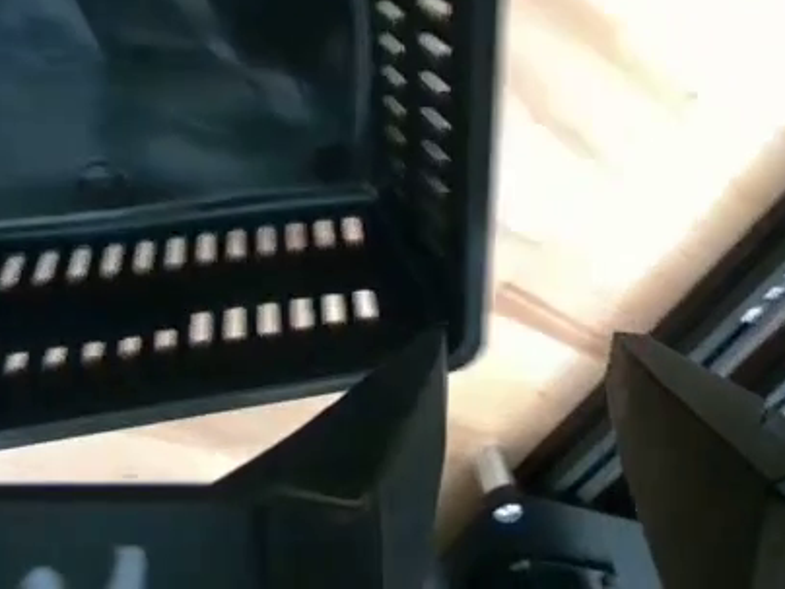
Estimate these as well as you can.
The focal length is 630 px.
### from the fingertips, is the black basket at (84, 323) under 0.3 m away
yes

